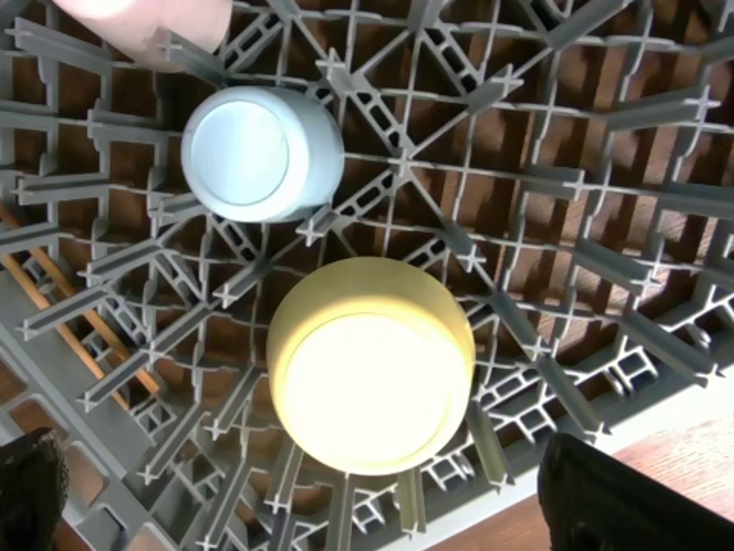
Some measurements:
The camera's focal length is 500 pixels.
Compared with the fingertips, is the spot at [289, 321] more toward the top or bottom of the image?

Top

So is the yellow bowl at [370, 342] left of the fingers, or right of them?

Right

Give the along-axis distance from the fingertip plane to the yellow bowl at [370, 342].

13.2 centimetres

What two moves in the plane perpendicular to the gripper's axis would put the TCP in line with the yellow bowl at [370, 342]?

Right by 3.3 centimetres, down by 5.7 centimetres

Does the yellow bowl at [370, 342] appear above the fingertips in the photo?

Yes

